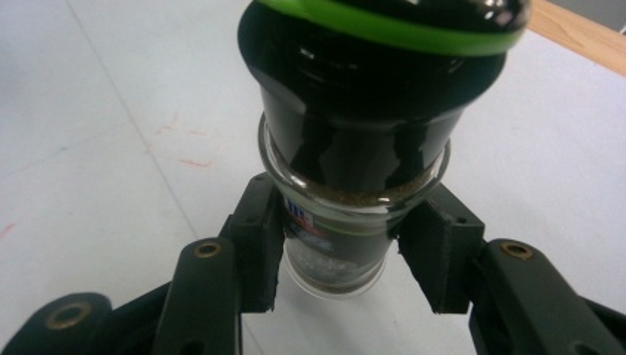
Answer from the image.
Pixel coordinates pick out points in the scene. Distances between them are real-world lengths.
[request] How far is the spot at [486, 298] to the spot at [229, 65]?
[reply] 224 millimetres
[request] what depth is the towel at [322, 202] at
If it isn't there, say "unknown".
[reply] unknown
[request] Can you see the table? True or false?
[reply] True
